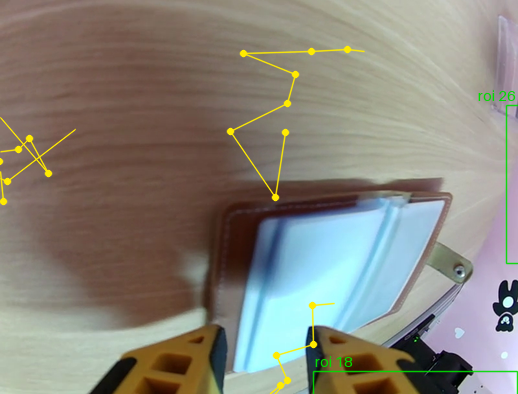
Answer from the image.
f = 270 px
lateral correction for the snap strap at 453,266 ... 14 cm right.
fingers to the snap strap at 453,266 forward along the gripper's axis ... 6 cm.
